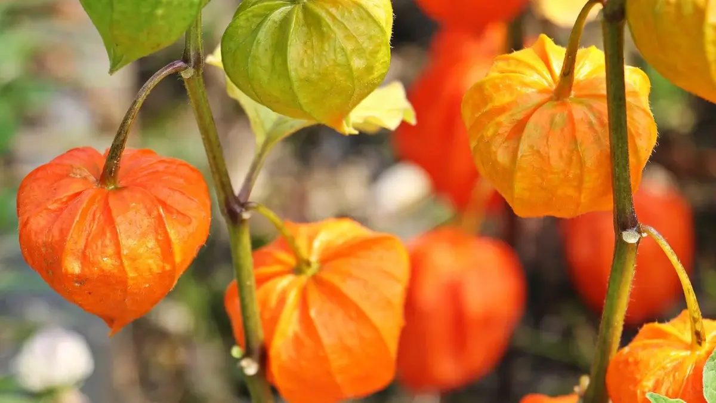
**How broad is the stem attached to husk @ x=130, y=120? Report lengths in centimeters. Just the number.**
0.3

**What's the minimum gripper opening that fits around the orange lantern husk @ x=113, y=228? Report lengths in centimeters. Just the number.**
4.8

**Checking: how far is the stem attached to husk @ x=130, y=120 from my camera right now? Report lengths in centimeters. Just the number.**
35.3

**Could you estimate how far the orange lantern husk @ x=113, y=228 is from the camera? Report lengths in centimeters. Just the number.**
34.7

**Please, the length of the stem attached to husk @ x=130, y=120? Report lengths in centimeters. Just the number.**
4.0

